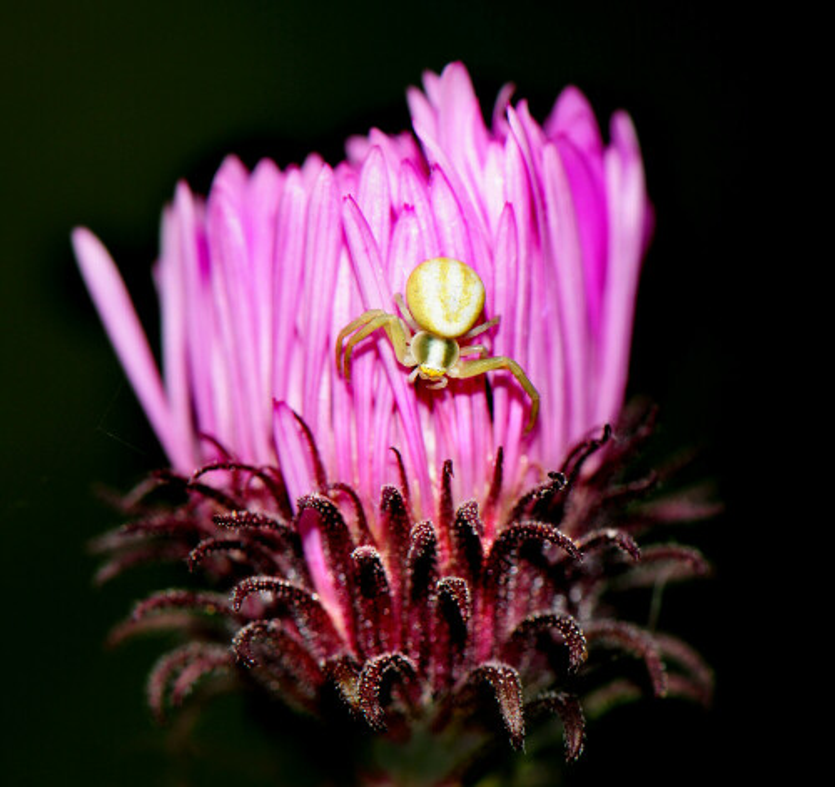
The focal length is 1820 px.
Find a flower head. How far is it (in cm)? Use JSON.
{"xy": [379, 455], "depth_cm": 4.0}
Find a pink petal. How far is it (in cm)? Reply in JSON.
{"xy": [129, 341], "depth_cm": 4.5}
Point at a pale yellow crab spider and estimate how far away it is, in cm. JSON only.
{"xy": [435, 328], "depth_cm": 3.7}
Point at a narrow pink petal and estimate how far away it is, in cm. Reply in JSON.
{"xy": [541, 299], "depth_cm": 4.1}
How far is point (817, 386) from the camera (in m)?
0.059
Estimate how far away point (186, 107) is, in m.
0.054
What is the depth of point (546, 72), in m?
0.052
